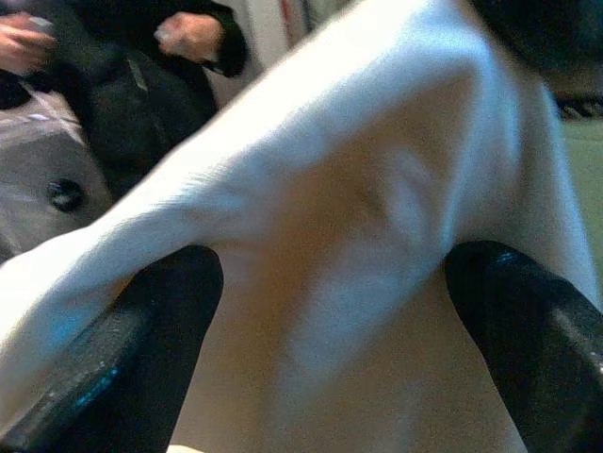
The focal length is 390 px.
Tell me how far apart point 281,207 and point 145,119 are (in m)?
0.907

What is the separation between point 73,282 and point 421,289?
77 mm

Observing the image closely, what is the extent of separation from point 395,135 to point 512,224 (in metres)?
0.036

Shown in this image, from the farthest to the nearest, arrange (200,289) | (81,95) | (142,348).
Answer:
(81,95)
(200,289)
(142,348)

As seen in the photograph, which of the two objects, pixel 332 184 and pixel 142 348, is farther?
pixel 332 184

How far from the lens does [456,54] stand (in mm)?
67

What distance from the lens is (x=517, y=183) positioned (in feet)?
0.275

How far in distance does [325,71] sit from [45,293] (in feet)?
0.207

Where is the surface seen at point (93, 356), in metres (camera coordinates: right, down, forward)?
(-0.032, 0.019, 0.059)

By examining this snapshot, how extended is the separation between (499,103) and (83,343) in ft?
0.282

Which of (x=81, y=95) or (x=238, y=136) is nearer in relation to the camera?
(x=238, y=136)

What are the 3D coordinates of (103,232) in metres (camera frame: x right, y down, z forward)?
(-0.037, 0.000, 0.071)

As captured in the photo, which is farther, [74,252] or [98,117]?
[98,117]

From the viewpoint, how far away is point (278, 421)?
10.2 cm

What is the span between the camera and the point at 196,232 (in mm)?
83

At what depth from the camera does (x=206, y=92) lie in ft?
3.116

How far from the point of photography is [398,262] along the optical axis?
0.096 metres

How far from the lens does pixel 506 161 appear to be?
81 mm

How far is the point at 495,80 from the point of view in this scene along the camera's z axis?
0.229 feet

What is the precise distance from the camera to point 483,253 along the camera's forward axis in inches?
3.36

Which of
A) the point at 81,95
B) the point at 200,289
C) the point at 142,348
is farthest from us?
the point at 81,95

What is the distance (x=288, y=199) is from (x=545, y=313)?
0.054 metres

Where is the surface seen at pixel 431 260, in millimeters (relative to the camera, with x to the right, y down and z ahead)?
(32, 7, 95)
